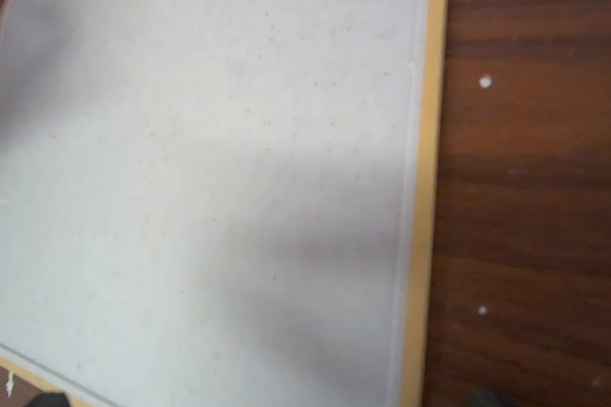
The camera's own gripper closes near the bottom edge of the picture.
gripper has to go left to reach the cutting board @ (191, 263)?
Yes.
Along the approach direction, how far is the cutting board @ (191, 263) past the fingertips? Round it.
Roughly 5 centimetres.
